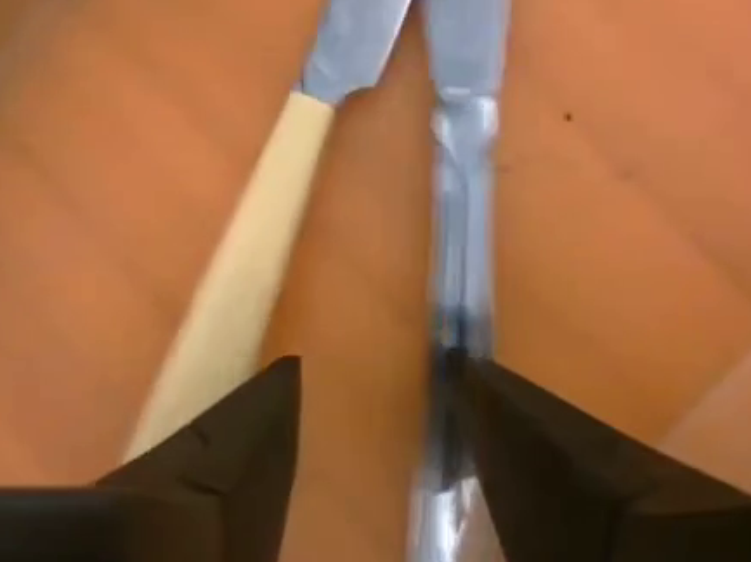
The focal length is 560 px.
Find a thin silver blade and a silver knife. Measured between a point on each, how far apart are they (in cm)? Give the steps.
Thin silver blade: at (382, 11), depth ≈ 11.3 cm
Silver knife: at (455, 543), depth ≈ 11.8 cm
Gap across the image ≈ 11.1 cm
Depth gap = 11.8 - 11.3 = 0.5 cm
Total distance = √(gap across the image² + depth gap²) = √(11.1² + 0.5²) = 11.1 cm
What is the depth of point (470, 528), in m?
0.118
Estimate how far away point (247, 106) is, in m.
0.121
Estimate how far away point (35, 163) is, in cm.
12.6
